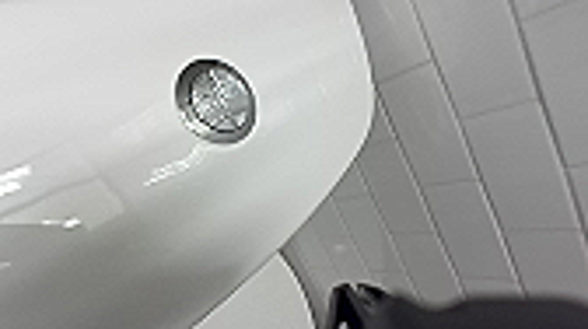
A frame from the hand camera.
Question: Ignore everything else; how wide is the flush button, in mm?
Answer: 53 millimeters

